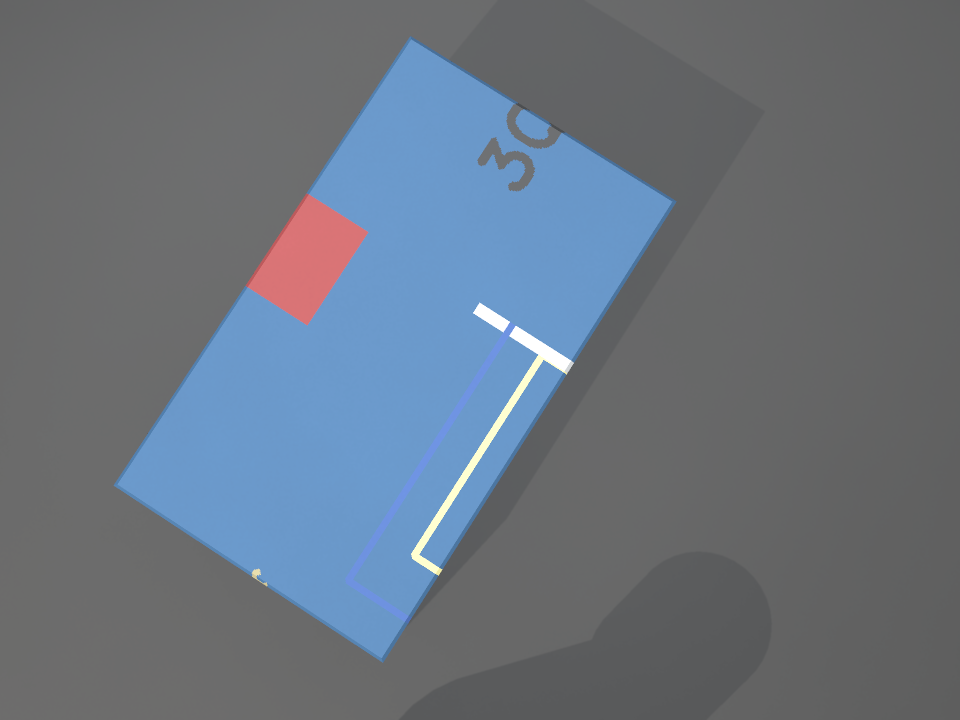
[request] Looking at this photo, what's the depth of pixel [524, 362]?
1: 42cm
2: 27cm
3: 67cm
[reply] 2
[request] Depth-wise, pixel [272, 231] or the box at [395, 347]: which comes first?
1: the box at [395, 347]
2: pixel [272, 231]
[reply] 1
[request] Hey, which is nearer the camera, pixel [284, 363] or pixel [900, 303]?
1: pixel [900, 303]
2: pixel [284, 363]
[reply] 2
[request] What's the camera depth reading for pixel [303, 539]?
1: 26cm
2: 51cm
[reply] 1
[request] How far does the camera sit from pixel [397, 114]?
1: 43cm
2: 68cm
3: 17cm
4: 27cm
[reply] 4
